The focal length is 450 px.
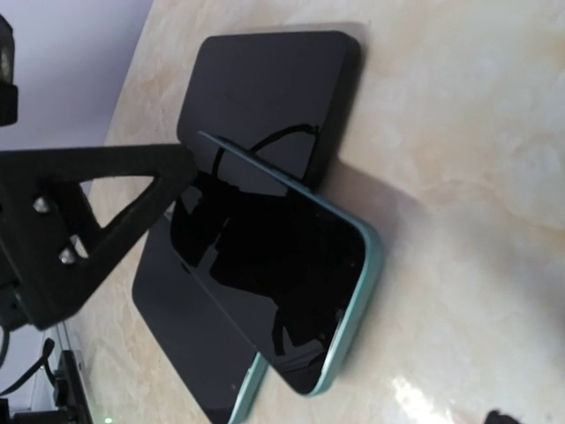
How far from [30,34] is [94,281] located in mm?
354

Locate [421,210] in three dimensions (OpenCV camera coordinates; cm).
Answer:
(4.9, -0.1, 15.1)

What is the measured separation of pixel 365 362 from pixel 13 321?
0.451 ft

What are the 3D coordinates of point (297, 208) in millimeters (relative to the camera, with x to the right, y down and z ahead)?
(7, -2, 173)

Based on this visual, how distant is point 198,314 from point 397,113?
14.6cm

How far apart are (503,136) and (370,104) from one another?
5.9 centimetres

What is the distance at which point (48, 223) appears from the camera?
0.154 metres

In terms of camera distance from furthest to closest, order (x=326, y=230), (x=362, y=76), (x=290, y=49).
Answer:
(x=290, y=49) > (x=362, y=76) > (x=326, y=230)

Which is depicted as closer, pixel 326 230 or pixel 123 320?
pixel 326 230

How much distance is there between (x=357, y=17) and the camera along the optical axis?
18.6cm

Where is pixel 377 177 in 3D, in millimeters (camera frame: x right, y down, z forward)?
(38, -13, 168)

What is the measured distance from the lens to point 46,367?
17.79 inches

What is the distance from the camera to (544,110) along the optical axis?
0.121 meters

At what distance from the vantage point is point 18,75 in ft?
1.337

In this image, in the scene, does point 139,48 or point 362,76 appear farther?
point 139,48

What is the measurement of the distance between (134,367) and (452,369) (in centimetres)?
26.0

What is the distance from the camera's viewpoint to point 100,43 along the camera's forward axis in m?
0.435

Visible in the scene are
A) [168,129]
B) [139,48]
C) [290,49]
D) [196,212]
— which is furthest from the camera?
[139,48]

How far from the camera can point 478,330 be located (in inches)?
5.09

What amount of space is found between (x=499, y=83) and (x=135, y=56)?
0.363 metres

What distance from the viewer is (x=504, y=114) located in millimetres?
131

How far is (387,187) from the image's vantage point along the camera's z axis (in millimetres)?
164

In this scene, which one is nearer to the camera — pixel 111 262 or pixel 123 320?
pixel 111 262
